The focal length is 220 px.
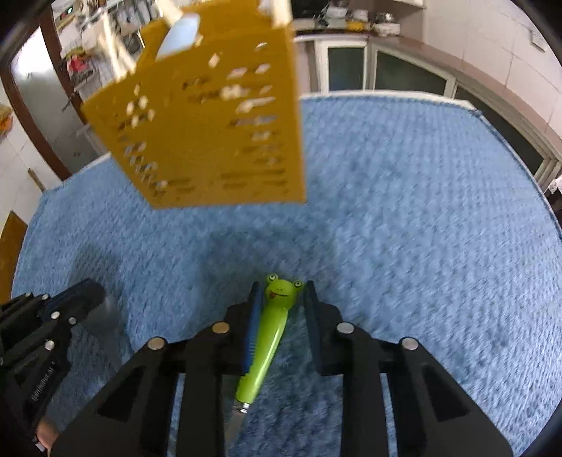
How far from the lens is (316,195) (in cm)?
17.0

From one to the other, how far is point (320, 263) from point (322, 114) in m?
0.193

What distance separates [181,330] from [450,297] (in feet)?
0.609

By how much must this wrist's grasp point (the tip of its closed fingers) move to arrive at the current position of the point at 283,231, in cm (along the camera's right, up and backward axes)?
(0.1, 3.6, -2.6)

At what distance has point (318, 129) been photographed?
219 mm

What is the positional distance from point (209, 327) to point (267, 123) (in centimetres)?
10.9

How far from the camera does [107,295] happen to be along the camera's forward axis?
123 mm

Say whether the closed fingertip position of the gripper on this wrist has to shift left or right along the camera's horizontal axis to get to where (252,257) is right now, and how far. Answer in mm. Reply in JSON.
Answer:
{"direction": "left", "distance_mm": 21}

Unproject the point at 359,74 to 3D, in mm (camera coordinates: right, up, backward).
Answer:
(443, 885, -930)

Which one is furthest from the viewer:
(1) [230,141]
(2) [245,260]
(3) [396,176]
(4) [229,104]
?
(3) [396,176]

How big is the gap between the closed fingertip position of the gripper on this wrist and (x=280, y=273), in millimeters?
13

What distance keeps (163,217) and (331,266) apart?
15.3 centimetres

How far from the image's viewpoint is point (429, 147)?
0.190 m

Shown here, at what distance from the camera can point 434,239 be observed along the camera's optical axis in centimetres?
13.5

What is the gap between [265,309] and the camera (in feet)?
0.382

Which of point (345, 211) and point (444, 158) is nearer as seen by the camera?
point (345, 211)

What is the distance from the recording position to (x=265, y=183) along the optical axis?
156 millimetres

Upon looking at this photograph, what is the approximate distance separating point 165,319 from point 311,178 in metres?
0.161

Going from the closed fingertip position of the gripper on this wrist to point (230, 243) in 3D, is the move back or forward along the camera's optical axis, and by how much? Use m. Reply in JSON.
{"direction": "forward", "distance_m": 0.026}

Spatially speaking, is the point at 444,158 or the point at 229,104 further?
the point at 444,158

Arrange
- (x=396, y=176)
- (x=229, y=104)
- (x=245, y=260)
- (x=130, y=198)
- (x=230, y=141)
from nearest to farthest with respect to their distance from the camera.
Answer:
(x=229, y=104), (x=230, y=141), (x=245, y=260), (x=396, y=176), (x=130, y=198)

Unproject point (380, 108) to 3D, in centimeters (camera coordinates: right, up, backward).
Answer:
(13.5, 16.8, -23.9)

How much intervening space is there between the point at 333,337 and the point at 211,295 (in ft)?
0.296

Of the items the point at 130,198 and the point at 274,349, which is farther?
the point at 130,198

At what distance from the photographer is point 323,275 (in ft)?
0.441

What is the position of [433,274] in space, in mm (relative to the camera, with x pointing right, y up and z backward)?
(106, -30, -122)

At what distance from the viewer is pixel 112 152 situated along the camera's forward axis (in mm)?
124
